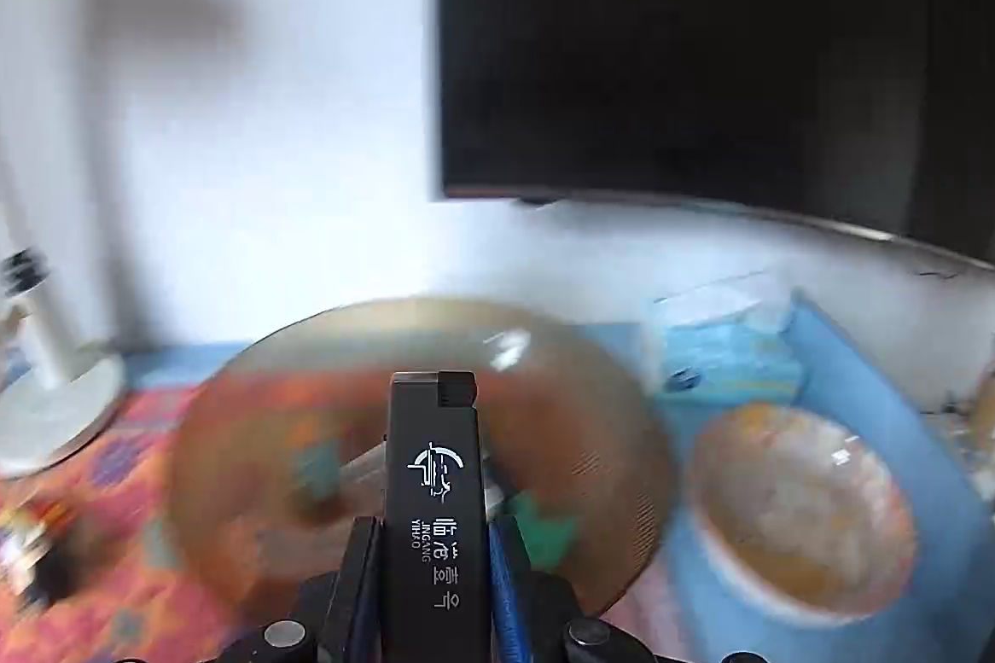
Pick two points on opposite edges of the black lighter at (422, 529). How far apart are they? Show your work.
Physical size ≈ 2.3 cm
Opposite edges: (384, 529), (487, 529)
Size in pixels = 487 - 384 = 103 px
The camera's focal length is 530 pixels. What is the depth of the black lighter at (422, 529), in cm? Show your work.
Distance = focal length · physical size / size in pixels = 530 · 2.3 / 103 = 11.8 cm
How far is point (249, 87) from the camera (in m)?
0.348
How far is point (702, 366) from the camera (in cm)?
37.6
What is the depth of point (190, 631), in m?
0.250
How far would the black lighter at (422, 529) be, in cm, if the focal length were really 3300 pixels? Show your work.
Distance = focal length · physical size / size in pixels = 3300 · 2.3 / 103 = 73.7 cm
